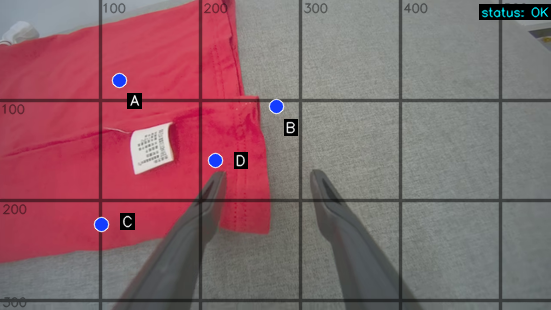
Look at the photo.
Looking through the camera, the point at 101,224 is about 12.8 cm away.
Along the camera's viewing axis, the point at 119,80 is 17.3 cm out.
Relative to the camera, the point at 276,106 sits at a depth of 15.2 cm.
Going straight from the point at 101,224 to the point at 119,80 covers 12.2 cm.
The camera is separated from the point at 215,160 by 13.9 cm.
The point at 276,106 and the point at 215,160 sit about 5.9 cm from each other.
